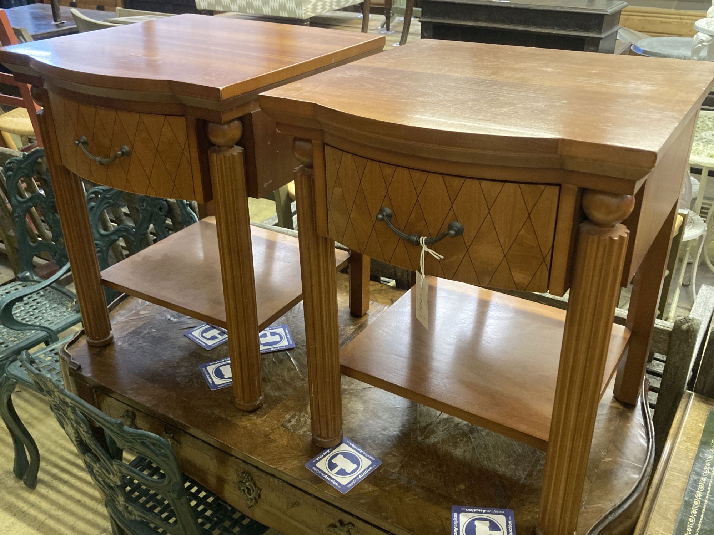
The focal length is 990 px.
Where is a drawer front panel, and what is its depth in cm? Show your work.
Position in the image: (430, 212)
Endpoints: (327, 191), (552, 246)
Span in pixels = √((552 - 327)² + (246 - 191)²) = 232 px
Physical span ≈ 28.9 cm
Distance = focal length · physical span / span in pixels = 990 · 28.9 / 232 = 123.3 cm
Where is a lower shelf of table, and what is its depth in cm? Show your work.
Position in the image: (472, 356)
Endpoints: (342, 348), (612, 373)
Span in pixels = √((612 - 342)² + (373 - 348)²) = 271 px
Physical span ≈ 42.3 cm
Distance = focal length · physical span / span in pixels = 990 · 42.3 / 271 = 154.5 cm
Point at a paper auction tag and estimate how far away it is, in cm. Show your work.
Position in the image: (343, 465)
Endpoints: (305, 467), (381, 461)
Span in pixels = √((381 - 305)² + (467 - 461)²) = 76 px
Physical span ≈ 11.8 cm
Distance = focal length · physical span / span in pixels = 990 · 11.8 / 76 = 153.7 cm
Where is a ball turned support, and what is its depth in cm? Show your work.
Position in the image: (318, 304)
Endpoints: (303, 139), (329, 445)
Span in pixels = √((329 - 303)² + (445 - 139)²) = 307 px
Physical span ≈ 44.8 cm
Distance = focal length · physical span / span in pixels = 990 · 44.8 / 307 = 144.5 cm
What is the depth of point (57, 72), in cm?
144.8
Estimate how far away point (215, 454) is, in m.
1.624
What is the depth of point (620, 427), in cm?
156.6
